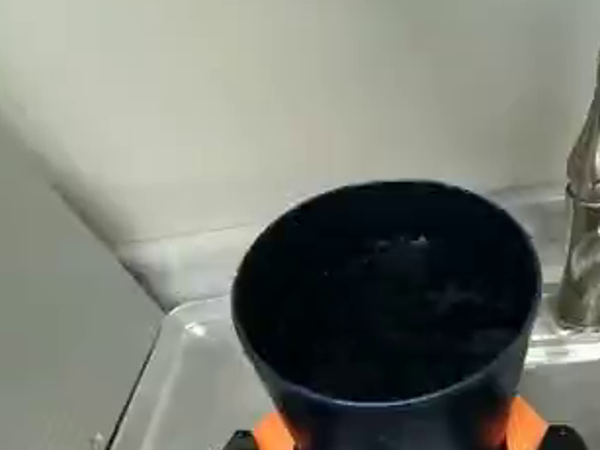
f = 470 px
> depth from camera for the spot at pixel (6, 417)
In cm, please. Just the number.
40.3
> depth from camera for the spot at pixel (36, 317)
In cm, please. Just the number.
45.2
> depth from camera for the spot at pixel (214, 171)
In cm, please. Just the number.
54.1
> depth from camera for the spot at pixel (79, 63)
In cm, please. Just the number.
49.7
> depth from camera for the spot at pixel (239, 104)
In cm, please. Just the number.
48.7
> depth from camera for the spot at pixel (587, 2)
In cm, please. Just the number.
36.7
